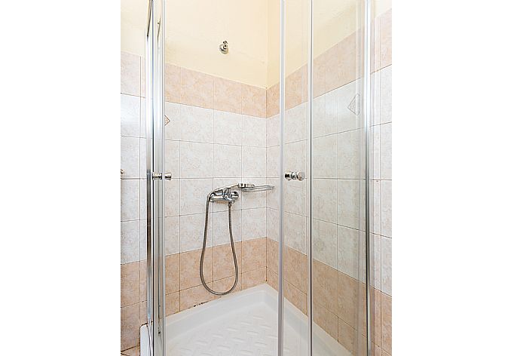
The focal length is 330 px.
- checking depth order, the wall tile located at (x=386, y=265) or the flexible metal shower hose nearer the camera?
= wall tile
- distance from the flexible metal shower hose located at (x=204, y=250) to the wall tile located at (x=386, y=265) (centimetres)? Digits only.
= 104.5
